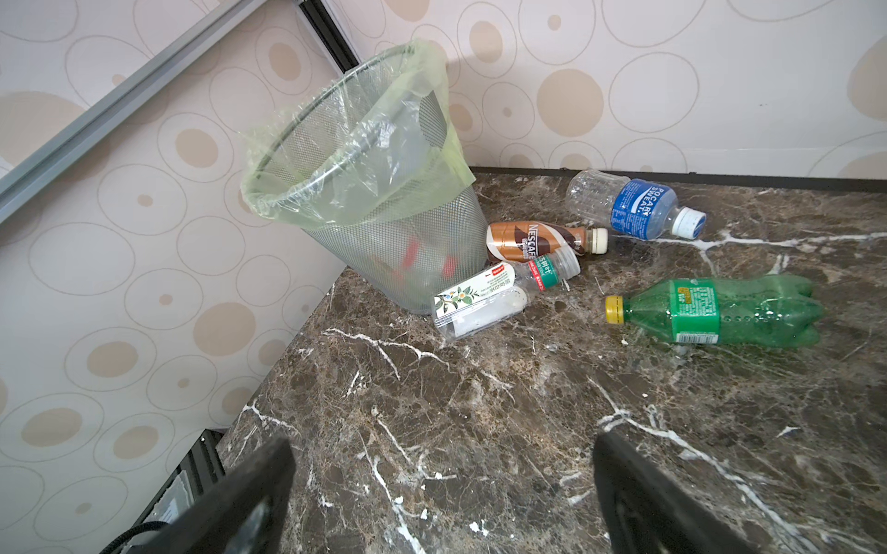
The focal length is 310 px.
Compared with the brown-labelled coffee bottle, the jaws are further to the left in the image.
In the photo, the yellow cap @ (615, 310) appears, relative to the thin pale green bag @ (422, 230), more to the right.
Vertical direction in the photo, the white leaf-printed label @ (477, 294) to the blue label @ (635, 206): up.
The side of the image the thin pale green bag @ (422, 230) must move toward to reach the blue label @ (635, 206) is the right.
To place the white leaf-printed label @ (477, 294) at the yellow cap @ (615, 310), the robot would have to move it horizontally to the right in the image.
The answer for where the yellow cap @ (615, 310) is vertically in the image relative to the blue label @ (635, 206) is down.
